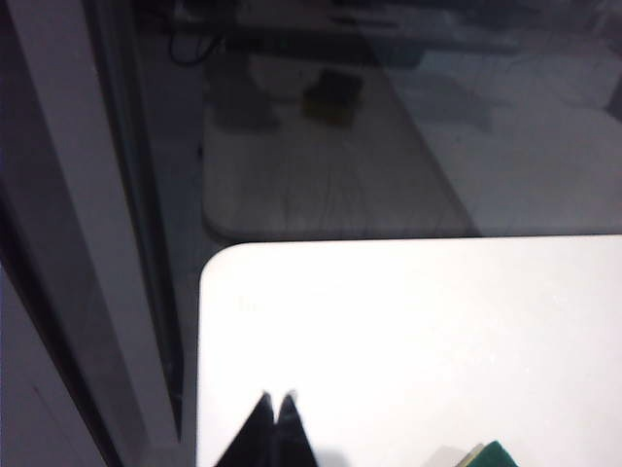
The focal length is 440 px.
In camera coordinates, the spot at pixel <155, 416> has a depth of 53.4 centimetres.
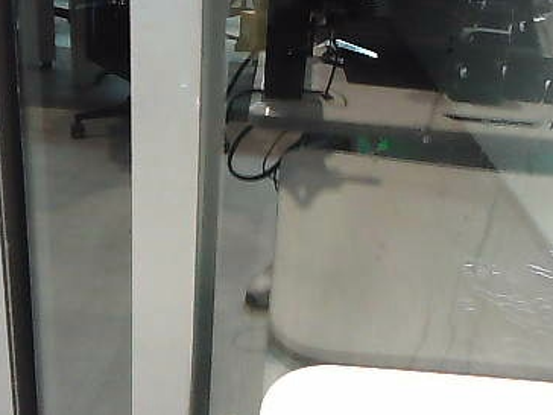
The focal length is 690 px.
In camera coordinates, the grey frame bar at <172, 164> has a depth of 37.3 centimetres.
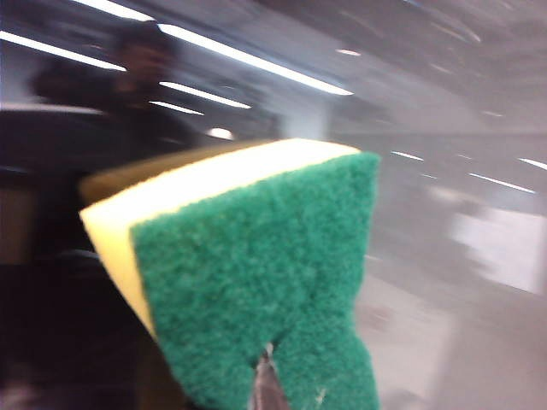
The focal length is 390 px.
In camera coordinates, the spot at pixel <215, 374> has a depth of 7.7 centimetres.
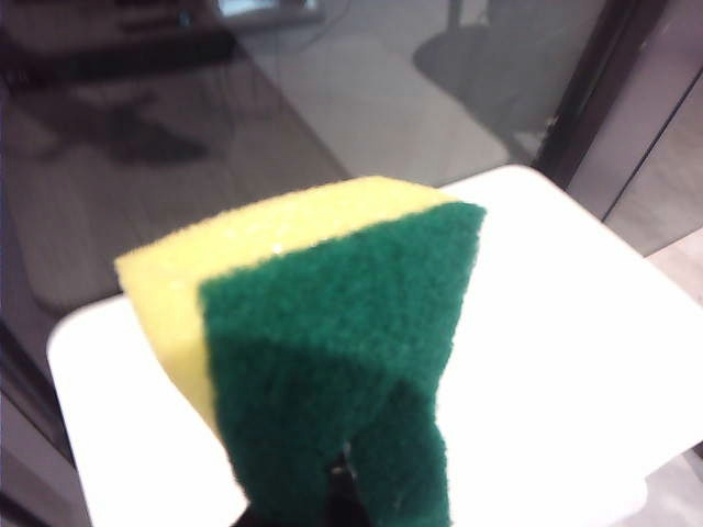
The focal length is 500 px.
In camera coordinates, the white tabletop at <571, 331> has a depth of 61.2 centimetres.
